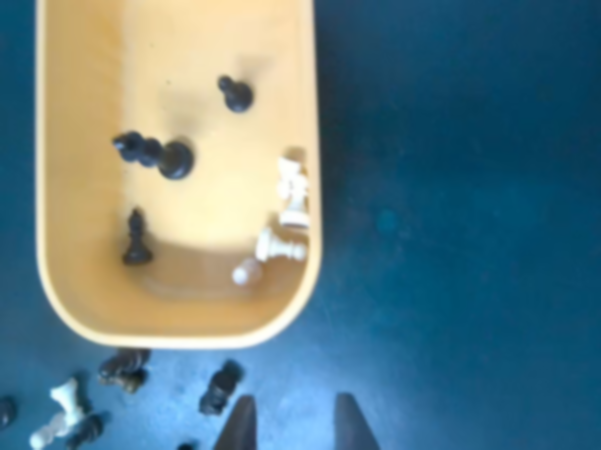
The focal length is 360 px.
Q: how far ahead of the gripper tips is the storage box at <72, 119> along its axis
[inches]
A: About 6.6 inches.
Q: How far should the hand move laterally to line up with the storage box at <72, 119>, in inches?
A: That's 5.3 inches left.
